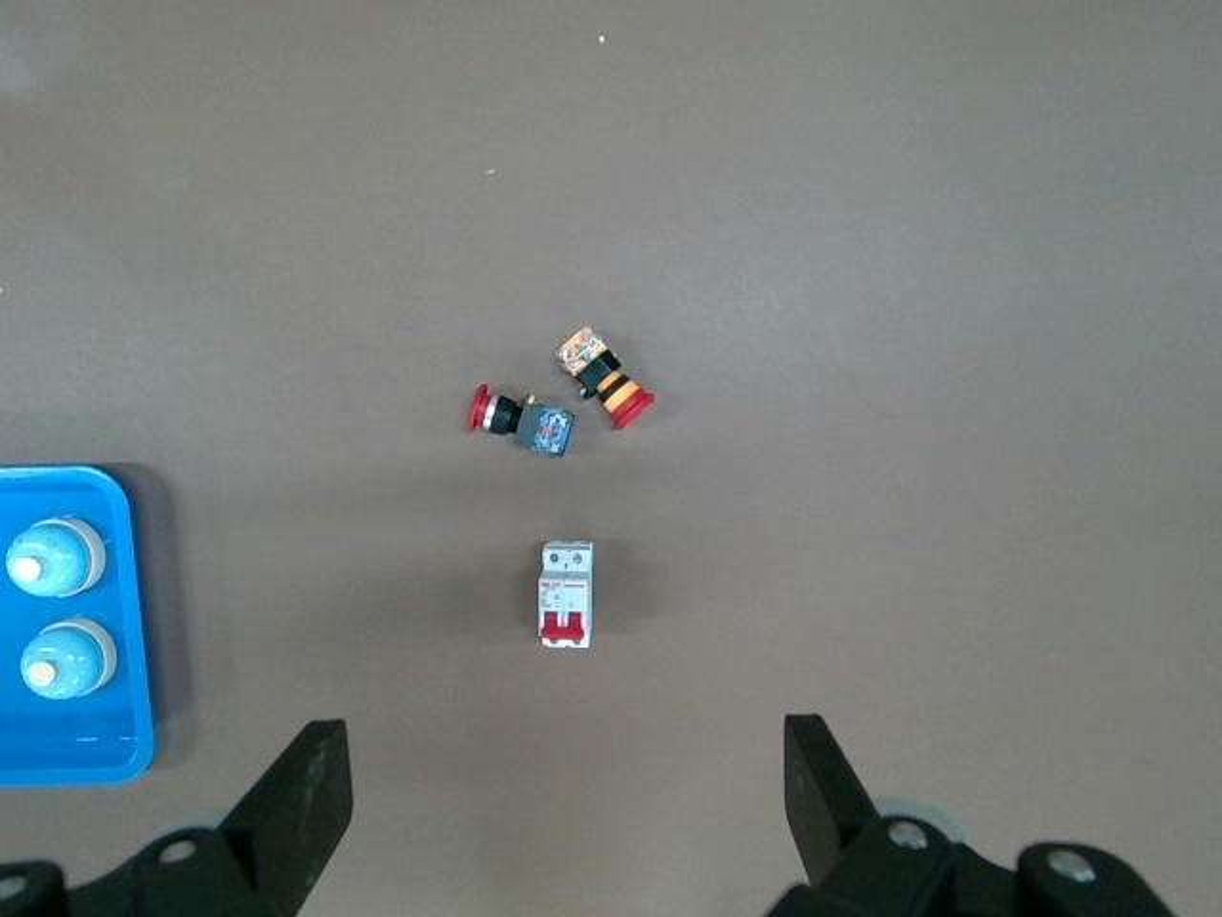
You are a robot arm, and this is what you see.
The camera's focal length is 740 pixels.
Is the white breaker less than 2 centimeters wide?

no

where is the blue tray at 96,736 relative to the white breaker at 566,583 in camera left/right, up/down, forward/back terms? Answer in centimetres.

left by 40.7 / down by 14.6 / forward by 8.8

